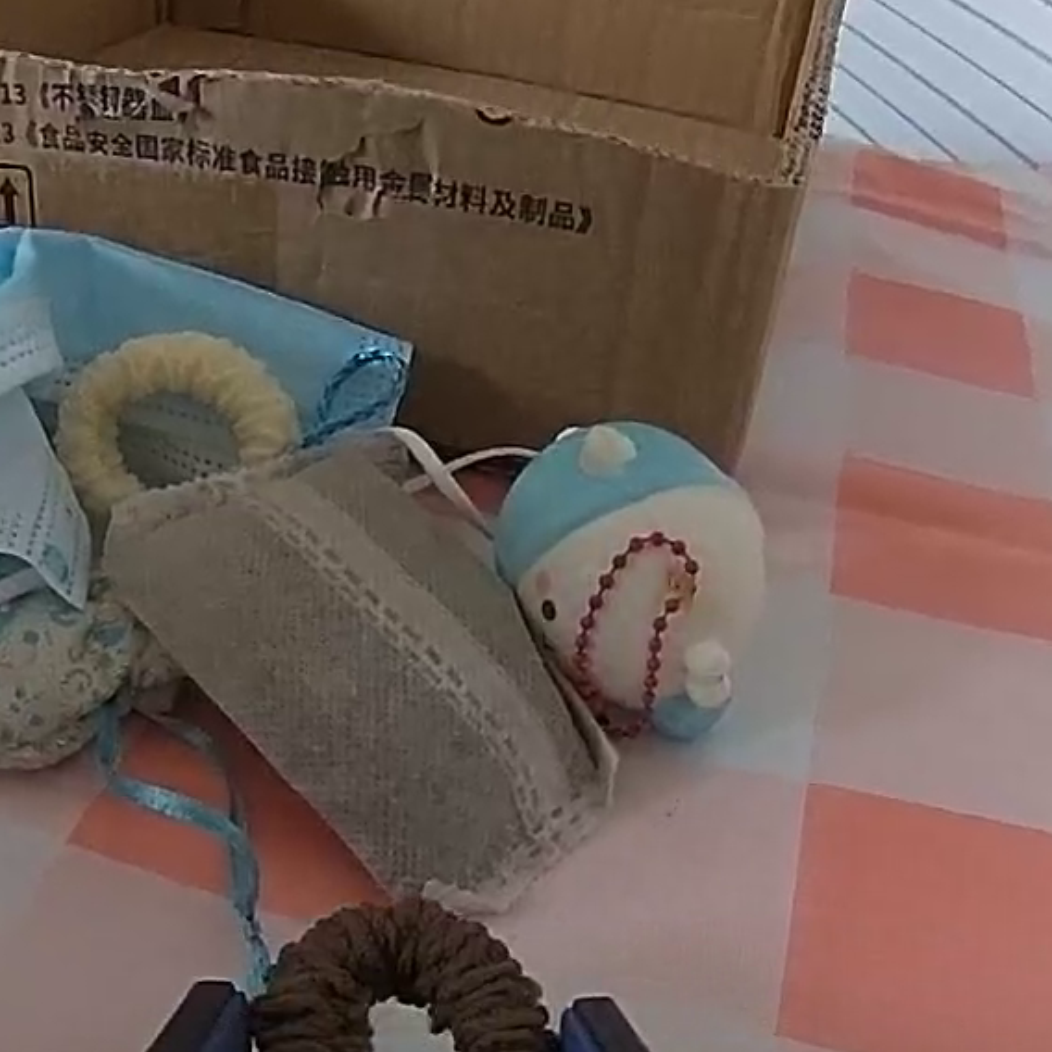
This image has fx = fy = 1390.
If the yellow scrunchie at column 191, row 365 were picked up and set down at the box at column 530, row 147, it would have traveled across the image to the right.
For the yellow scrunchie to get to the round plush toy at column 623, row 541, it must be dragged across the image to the right.
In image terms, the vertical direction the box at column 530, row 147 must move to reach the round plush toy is down.
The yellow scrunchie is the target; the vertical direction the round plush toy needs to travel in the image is up.
